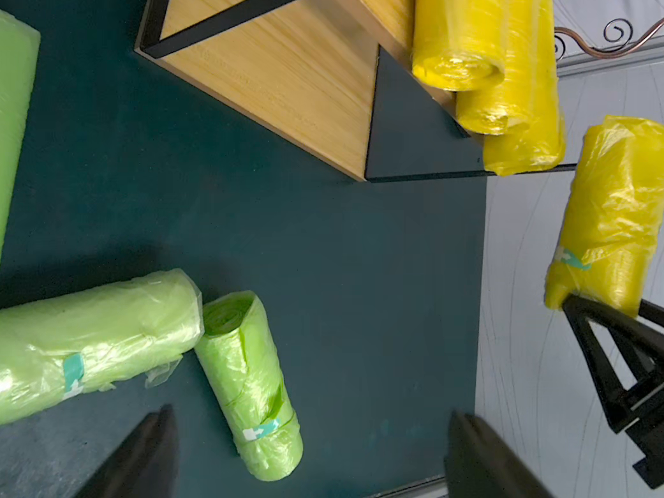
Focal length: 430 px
To get the outermost yellow roll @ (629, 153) closer to the gripper, should someone slide it right or left in the camera image?
Answer: Left.
Splitting the image down the middle and listing items per half, on which half's list, left or right, does the outermost yellow roll not appear?
Answer: Left.
